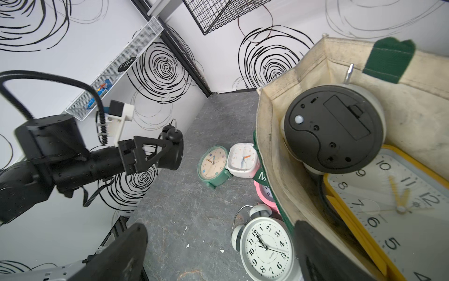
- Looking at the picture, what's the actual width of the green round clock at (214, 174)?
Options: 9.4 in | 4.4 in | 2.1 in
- 4.4 in
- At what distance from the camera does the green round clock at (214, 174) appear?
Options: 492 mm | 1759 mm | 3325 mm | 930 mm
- 492 mm
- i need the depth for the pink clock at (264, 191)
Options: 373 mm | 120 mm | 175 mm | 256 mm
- 373 mm
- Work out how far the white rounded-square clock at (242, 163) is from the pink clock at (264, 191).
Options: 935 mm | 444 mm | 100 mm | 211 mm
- 100 mm
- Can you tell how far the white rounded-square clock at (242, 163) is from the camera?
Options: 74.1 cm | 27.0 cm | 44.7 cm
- 44.7 cm
